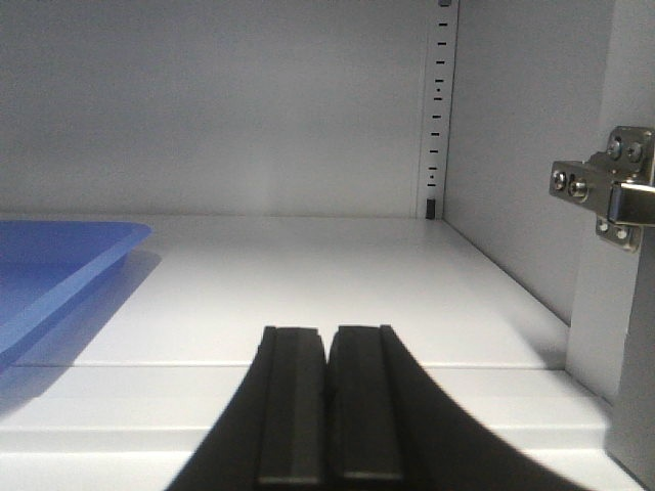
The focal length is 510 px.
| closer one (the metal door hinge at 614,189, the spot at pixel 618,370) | The metal door hinge at 614,189. |
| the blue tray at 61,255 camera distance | 40 cm. |
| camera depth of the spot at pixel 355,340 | 11 cm. |
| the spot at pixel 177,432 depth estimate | 20 cm. |
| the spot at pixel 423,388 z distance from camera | 9 cm. |
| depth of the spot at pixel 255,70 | 57 cm. |
